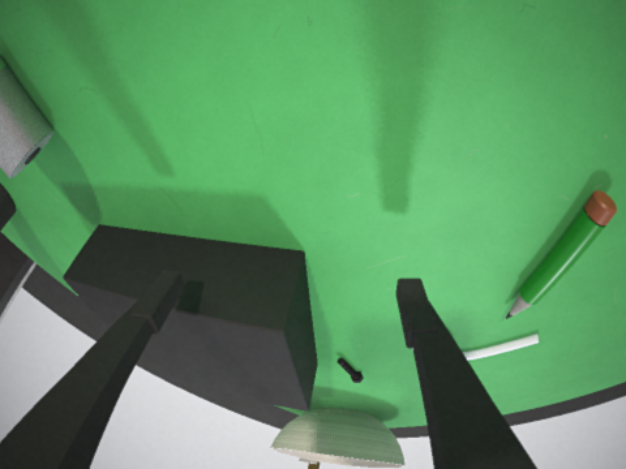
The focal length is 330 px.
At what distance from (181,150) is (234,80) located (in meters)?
0.041

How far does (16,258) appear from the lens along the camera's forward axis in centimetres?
97.1

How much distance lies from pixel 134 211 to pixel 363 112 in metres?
0.130

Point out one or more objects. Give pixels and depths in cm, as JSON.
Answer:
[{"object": "marker", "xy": [566, 250], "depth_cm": 10.6}, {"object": "bowl", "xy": [341, 439], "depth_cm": 30.6}, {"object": "box", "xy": [214, 312], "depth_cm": 13.1}, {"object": "bolt", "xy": [351, 370], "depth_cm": 24.4}, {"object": "battery", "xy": [1, 111], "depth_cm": 9.2}]

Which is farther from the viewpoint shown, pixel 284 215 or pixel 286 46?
pixel 284 215

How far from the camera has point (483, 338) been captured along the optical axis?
0.186 metres

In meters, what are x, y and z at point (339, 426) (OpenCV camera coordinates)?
(0.027, 0.217, 0.323)

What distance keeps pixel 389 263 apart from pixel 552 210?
77 mm

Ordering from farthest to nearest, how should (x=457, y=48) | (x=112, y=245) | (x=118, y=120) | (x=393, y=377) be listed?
(x=393, y=377)
(x=112, y=245)
(x=118, y=120)
(x=457, y=48)

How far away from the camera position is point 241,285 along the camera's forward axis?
0.140 m

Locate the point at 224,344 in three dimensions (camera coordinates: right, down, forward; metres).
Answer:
(-0.043, 0.053, 0.149)

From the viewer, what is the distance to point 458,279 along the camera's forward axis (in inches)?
5.81

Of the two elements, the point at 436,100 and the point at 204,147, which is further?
the point at 204,147

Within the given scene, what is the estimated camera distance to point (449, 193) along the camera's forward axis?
113mm

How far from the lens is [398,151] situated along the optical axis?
0.106 meters

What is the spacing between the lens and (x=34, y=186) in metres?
0.164

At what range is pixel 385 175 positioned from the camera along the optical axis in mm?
114

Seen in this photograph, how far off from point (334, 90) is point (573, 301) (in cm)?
17.3
